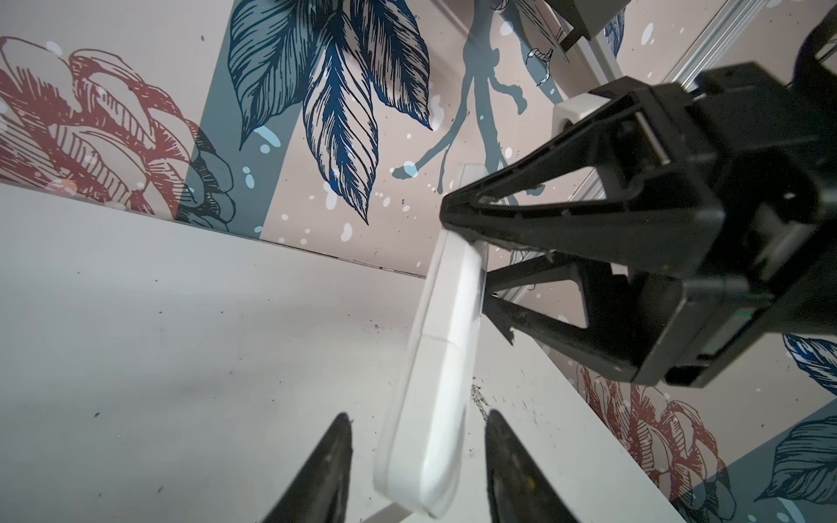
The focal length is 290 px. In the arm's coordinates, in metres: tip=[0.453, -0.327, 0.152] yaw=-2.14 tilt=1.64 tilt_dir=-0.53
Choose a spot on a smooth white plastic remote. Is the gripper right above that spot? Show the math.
Smooth white plastic remote: at (446, 362)
Where the gripper would land: (414, 425)
Gap right in the image ~ -0.004 m
Gap up in the image ~ 0.001 m
Image right, in the arm's axes = (cos(yaw), sin(yaw)) = (cos(-2.14), sin(-2.14)) = (-0.539, -0.842)
Image up, in the arm's axes = (-sin(yaw), cos(yaw)) = (0.842, -0.539)
Move = gap right * image right + gap up * image up = -0.004 * (-0.539, -0.842) + 0.001 * (0.842, -0.539) = (0.003, 0.003) m
Goal = tip + move = (0.453, -0.327) + (0.003, 0.003) = (0.456, -0.324) m
Distance to move = sqrt(0.003**2 + 0.003**2) = 0.004 m
Lined up (within 0.02 m)? 0.004 < 0.02, so yes
